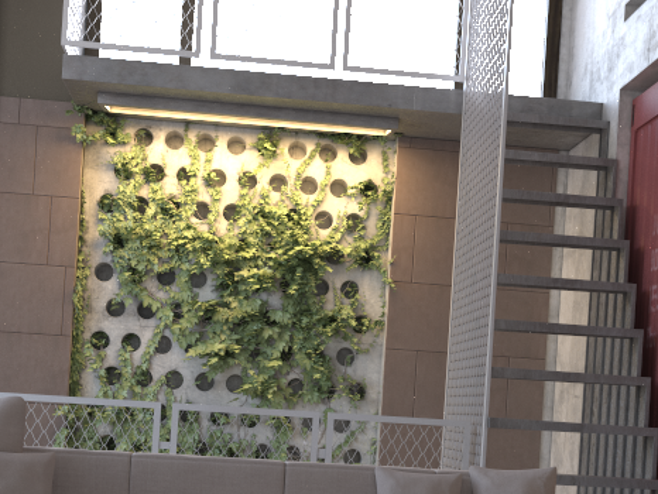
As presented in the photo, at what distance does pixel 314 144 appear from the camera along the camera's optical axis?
9516 mm

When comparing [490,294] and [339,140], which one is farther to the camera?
[339,140]

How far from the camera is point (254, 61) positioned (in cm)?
853

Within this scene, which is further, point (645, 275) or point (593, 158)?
point (593, 158)

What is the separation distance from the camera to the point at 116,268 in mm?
9280

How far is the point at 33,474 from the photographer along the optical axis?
4684 millimetres

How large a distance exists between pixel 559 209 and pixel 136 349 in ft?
11.1

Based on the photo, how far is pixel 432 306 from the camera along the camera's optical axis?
925 cm

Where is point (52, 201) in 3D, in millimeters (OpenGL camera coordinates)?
(-1999, 319, -9177)

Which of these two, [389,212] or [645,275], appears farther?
[389,212]

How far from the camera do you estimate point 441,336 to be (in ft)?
30.3

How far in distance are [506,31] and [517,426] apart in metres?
2.26

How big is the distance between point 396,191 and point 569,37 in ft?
6.08

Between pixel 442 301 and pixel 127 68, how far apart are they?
2.79 m

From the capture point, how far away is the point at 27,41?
30.6 ft

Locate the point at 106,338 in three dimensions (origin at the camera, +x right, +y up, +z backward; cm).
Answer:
(-168, -69, -940)

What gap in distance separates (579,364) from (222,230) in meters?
2.82

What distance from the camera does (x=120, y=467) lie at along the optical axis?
4.91m

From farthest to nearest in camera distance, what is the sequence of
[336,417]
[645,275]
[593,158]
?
[593,158], [645,275], [336,417]

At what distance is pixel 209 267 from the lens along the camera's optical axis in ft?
30.2

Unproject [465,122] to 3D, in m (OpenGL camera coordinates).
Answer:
(0.91, 0.82, -8.39)

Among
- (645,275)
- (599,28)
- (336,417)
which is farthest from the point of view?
(599,28)

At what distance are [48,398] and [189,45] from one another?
3513mm
